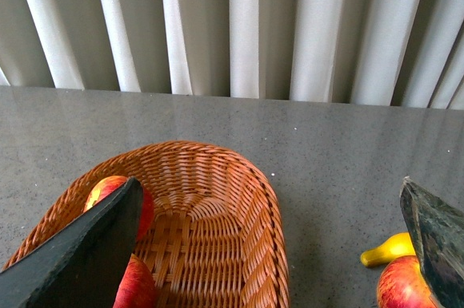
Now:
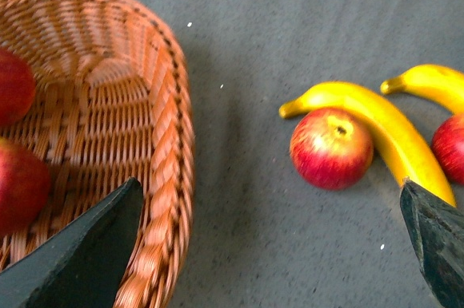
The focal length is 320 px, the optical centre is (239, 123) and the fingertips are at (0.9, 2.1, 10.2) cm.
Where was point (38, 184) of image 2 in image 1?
[150, 299]
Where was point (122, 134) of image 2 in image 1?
[216, 265]
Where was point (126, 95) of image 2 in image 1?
[220, 230]
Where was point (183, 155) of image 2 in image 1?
[279, 284]
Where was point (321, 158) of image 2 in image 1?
[414, 307]
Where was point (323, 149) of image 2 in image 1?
[415, 298]
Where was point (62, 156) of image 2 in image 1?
[164, 280]
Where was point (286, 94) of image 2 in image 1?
[365, 242]
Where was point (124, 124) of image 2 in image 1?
[218, 256]
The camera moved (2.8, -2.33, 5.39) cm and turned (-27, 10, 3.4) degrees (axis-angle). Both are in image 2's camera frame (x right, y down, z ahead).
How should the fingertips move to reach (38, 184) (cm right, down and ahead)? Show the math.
Match in image 1: (150, 299)
Lens distortion: small
Corrected for the turn = (150, 299) rotated by (27, -10, -3.4) degrees = (108, 144)
Shift in x = 108 - 38 = 70 px
Pixels from centre = 108 - 239 = -131 px
Depth = (focal length * move right - pixels from centre * move ahead) / shift = (320 * 2.8 - (-131) * 5.39) / 70 = (896 - (-706.09)) / 70 = 1602.09 / 70 = 22.9 cm
Right of the camera ≈ -14.6 cm
Down from the camera ≈ 4.5 cm
From the fingertips = (right, down, depth) - fingertips = (-14.6, 4.5, 22.9) - (0.9, 2.1, 10.2) = (-15.5, 2.4, 12.7) cm
Between the fingers? no
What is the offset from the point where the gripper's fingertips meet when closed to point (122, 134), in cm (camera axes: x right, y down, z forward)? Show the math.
Match in image 1: (216, 265)
Lens distortion: small
Corrected for the turn = (216, 265) rotated by (27, -10, -3.4) degrees = (166, 110)
Shift in x = 166 - 122 = 44 px
Pixels from centre = 166 - 239 = -73 px
Depth = (focal length * move right - pixels from centre * move ahead) / shift = (320 * 2.8 - (-73) * 5.39) / 44 = (896 - (-393.47)) / 44 = 1289.47 / 44 = 29.3 cm
Right of the camera = (x - centre x) * depth / focal length = (122 - 239) * 29.3 / 320 = -10.7 cm
Down from the camera = (y - centre y) * depth / focal length = (134 - 123) * 29.3 / 320 = 1.0 cm
From the fingertips = (right, down, depth) - fingertips = (-10.7, 1.0, 29.3) - (0.9, 2.1, 10.2) = (-11.6, -1.1, 19.1) cm
Between the fingers? no
